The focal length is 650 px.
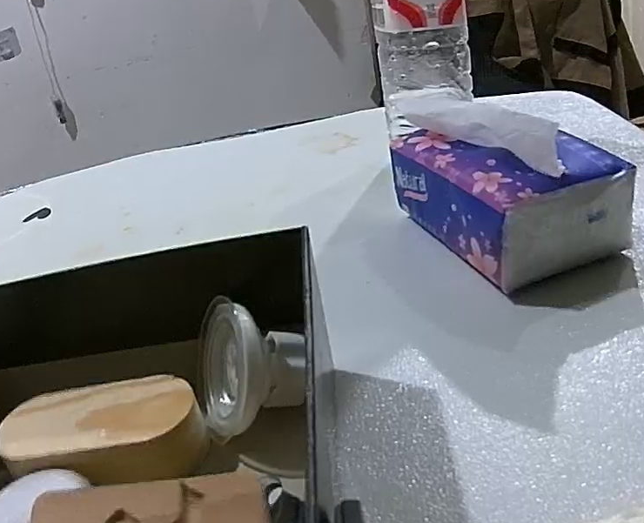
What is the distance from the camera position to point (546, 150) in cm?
28.5

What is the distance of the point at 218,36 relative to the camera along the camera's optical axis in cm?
109.1

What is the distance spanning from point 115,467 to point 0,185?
1.11m

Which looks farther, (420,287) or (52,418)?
(420,287)

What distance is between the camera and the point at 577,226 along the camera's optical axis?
29.8cm

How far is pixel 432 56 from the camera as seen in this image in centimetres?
41.4

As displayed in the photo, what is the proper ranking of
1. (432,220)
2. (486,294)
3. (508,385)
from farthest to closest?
(432,220), (486,294), (508,385)

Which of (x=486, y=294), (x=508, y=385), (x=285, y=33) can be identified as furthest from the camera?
(x=285, y=33)

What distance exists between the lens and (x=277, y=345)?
23.2cm

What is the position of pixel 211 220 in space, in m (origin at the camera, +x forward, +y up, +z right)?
(0.441, 0.029, -0.075)

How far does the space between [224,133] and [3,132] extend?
427 mm

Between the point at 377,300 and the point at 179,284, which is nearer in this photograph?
the point at 179,284

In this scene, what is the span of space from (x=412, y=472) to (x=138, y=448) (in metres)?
0.10

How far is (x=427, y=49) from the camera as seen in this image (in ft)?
1.35

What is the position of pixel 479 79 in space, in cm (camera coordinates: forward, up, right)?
(106.1, 31.6, 26.6)

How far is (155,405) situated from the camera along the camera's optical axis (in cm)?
23.2

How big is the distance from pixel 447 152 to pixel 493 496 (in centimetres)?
19.0

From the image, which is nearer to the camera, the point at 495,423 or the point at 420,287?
the point at 495,423

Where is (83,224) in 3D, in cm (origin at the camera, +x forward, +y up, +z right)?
(48.6, 3.2, -18.7)

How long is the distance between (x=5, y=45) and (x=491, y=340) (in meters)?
1.10

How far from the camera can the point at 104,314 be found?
0.858 ft

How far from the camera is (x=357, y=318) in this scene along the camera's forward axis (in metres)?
0.31

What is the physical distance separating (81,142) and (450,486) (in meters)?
1.10
